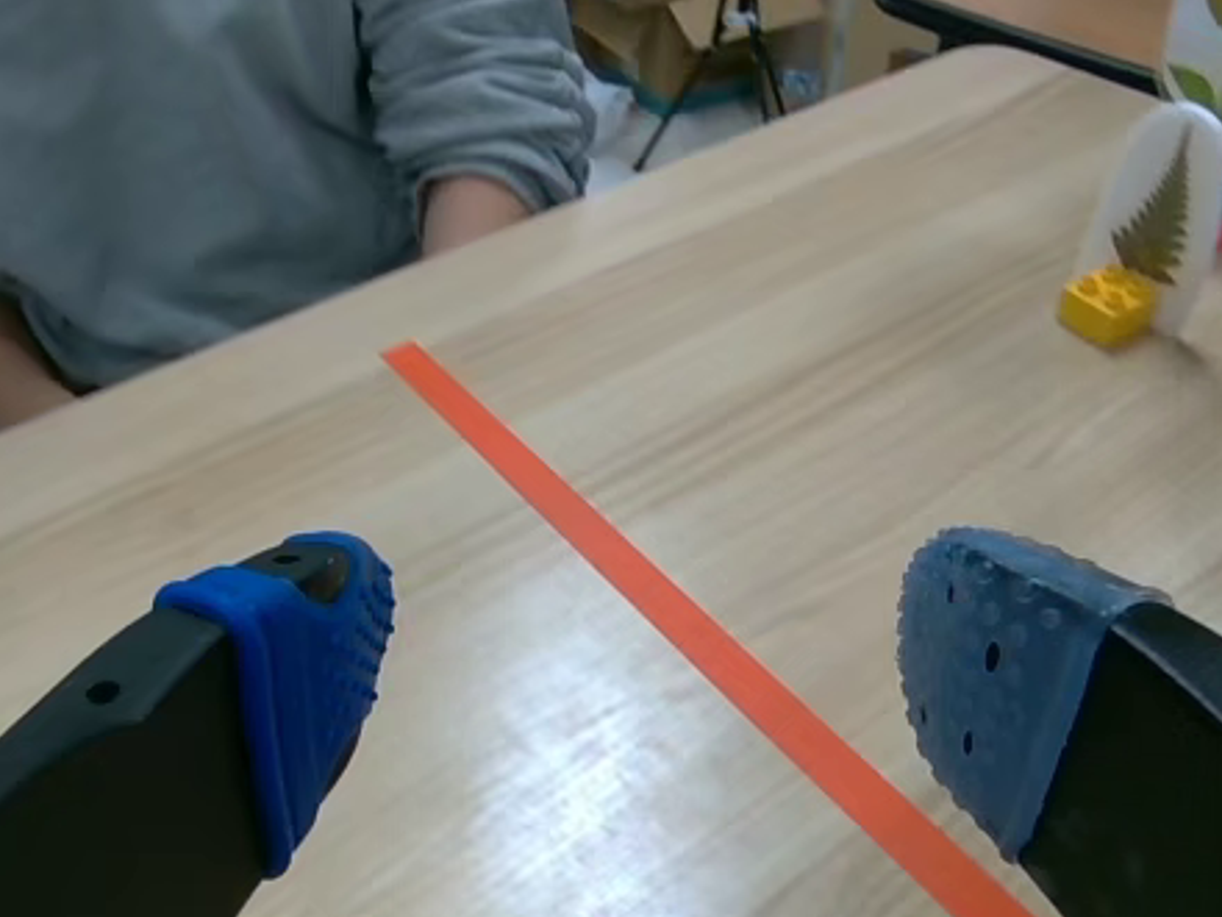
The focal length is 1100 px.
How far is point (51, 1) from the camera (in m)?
0.578
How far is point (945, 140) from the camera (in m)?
0.697
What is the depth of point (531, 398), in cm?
53.2
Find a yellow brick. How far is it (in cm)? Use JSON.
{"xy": [1106, 307], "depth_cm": 52.7}
